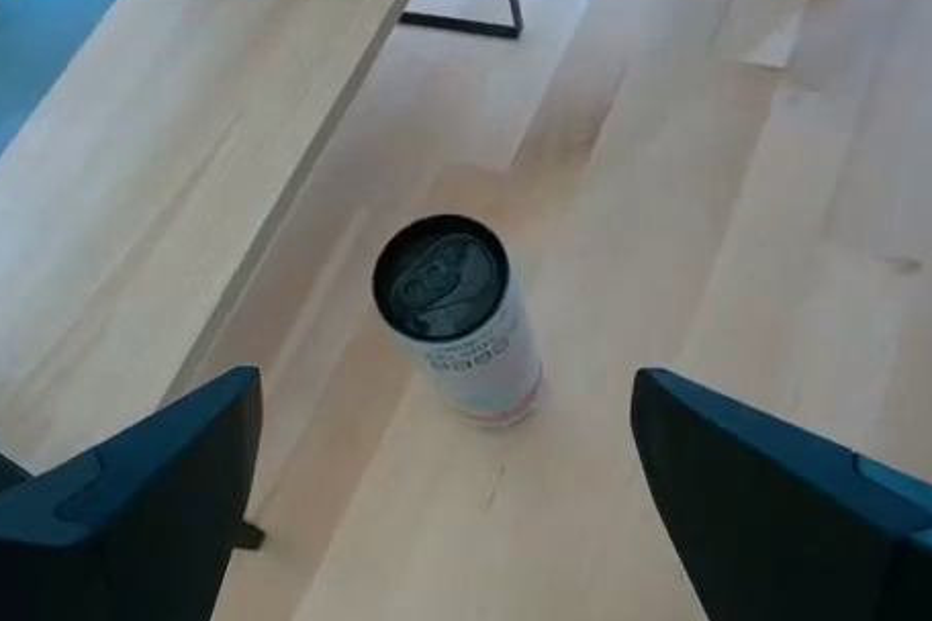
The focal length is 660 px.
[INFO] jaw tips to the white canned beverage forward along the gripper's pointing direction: 14 cm
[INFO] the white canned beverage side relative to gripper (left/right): right
